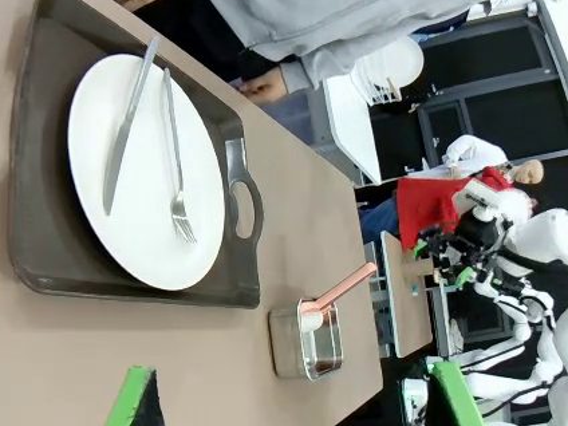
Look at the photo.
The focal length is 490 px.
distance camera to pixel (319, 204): 41.6 inches
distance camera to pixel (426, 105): 192.8 inches
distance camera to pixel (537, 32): 174.7 inches
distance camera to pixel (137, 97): 18.8 inches
